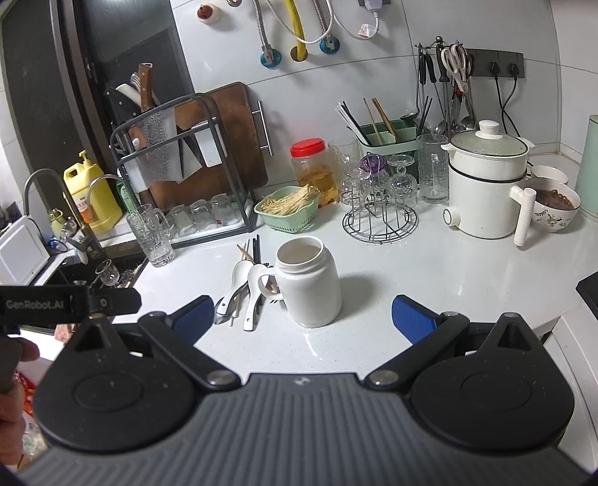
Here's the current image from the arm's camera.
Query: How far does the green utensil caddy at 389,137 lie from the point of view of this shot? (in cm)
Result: 65.8cm.
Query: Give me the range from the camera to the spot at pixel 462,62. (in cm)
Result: 50.1cm.
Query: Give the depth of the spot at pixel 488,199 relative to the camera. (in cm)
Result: 42.1cm.
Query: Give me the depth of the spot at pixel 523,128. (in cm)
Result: 67.0cm.
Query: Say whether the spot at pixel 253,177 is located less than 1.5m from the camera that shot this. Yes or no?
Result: Yes.
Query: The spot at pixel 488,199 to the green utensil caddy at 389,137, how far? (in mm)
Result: 322mm.
